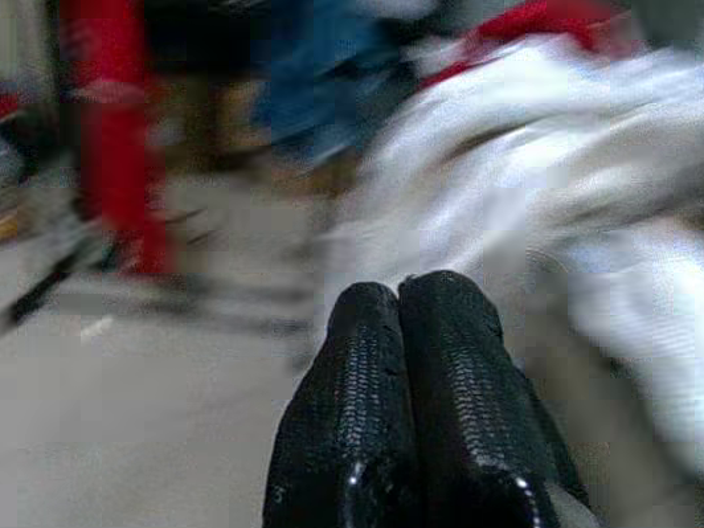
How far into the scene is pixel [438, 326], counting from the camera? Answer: Roughly 0.075 metres from the viewpoint.
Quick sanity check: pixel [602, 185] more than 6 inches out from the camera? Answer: Yes.
